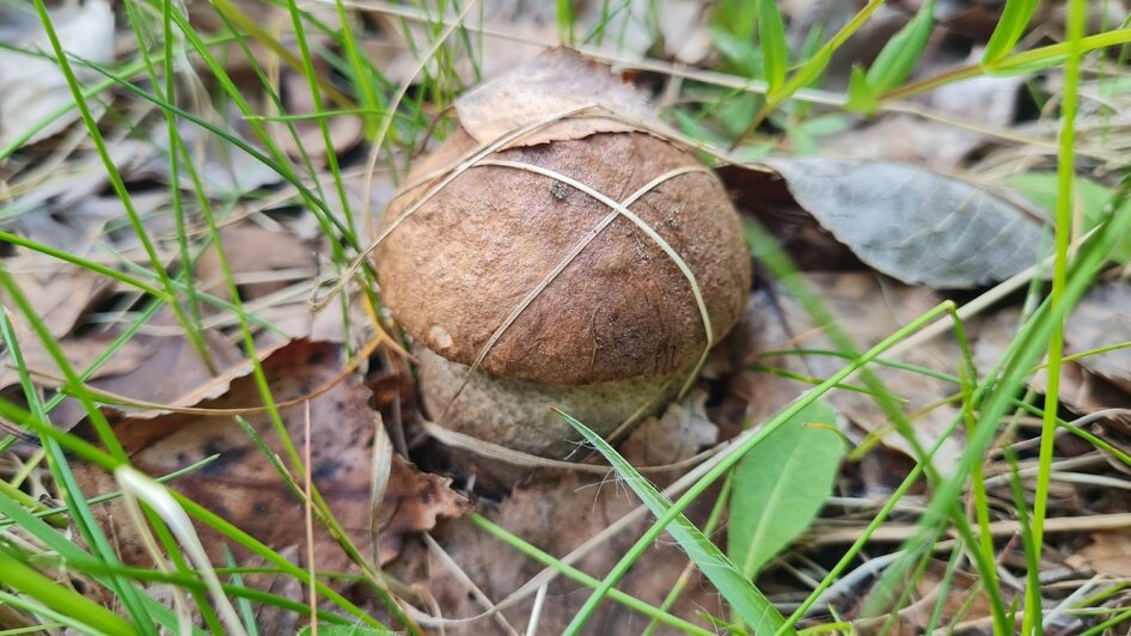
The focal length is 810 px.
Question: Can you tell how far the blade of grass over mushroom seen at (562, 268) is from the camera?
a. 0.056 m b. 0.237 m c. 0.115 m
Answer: c.

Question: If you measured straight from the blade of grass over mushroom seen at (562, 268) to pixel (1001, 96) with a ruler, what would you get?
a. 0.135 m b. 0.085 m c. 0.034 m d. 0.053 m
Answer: a.

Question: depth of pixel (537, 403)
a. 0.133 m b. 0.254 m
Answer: a.

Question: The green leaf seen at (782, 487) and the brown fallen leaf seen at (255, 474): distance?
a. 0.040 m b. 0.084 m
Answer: b.

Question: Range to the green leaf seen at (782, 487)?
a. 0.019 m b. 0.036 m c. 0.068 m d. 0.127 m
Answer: d.

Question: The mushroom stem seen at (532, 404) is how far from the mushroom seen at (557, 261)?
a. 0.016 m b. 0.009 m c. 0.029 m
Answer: c.

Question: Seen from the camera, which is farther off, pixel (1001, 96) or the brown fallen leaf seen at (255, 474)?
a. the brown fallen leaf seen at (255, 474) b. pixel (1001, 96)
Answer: b.

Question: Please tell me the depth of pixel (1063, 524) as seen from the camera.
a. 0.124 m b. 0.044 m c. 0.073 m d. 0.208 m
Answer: a.

